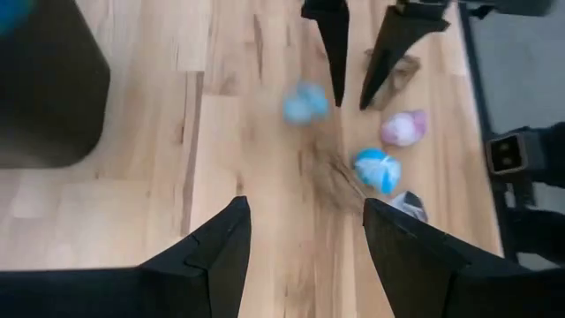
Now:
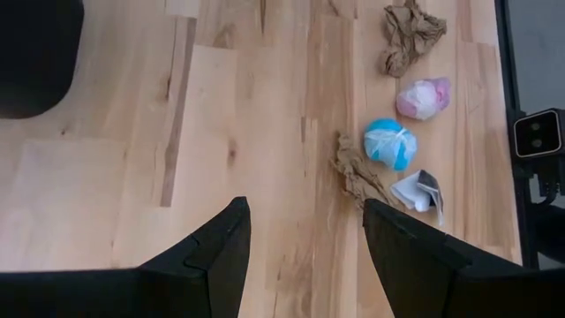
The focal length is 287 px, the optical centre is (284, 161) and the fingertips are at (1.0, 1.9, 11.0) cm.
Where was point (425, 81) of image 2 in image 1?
[404, 113]
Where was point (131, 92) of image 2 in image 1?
[151, 139]
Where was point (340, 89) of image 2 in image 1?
[330, 125]
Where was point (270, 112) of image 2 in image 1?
[271, 149]
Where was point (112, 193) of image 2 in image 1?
[139, 227]
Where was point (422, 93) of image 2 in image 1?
[402, 124]
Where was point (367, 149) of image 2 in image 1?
[357, 176]
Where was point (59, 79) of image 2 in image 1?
[89, 129]
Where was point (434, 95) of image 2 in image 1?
[412, 125]
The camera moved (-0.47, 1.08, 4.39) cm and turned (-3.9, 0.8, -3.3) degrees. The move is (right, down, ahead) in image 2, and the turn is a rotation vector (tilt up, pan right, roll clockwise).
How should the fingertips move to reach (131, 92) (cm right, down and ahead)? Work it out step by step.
In image 1: (151, 139)
Lens distortion: small
Corrected for the turn = (151, 139) rotated by (3.9, -0.8, 3.3) degrees = (147, 111)
Disparity in y = 111 − 92 = 19 px
Pixels from centre = 111 − 161 = -50 px
Depth = (focal length × move down − pixels from centre × move ahead) ÷ disparity = (287 × 1.08 − (-50) × 4.39) ÷ 19 = (309.96 − (-219.5)) ÷ 19 = 529.46 ÷ 19 = 27.9 cm
Right of the camera ≈ -15.1 cm
Down from the camera ≈ -6.8 cm
Offset = (right, down, depth) − fingertips = (-15.1, -6.8, 27.9) − (1.0, 1.9, 11.0) = (-16.1, -8.7, 16.9) cm
If I closed now, would that point be between the fingertips? no
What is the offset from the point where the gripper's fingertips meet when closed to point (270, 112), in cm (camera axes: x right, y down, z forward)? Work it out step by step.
In image 1: (271, 149)
Lens distortion: small
Corrected for the turn = (271, 149) rotated by (3.9, -0.8, 3.3) degrees = (268, 128)
Disparity in y = 128 − 112 = 16 px
Pixels from centre = 128 − 161 = -33 px
Depth = (focal length × move down − pixels from centre × move ahead) ÷ disparity = (287 × 1.08 − (-33) × 4.39) ÷ 16 = (309.96 − (-144.87)) ÷ 16 = 454.83 ÷ 16 = 28.4 cm
Right of the camera = (x − centre x) × depth ÷ focal length = (270 − 284) × 28.4 ÷ 287 = -1.4 cm
Down from the camera = (y − centre y) × depth ÷ focal length = (112 − 161) × 28.4 ÷ 287 = -4.8 cm
Offset = (right, down, depth) − fingertips = (-1.4, -4.8, 28.4) − (1.0, 1.9, 11.0) = (-2.4, -6.7, 17.4) cm
If I closed now, would that point be between the fingertips? no
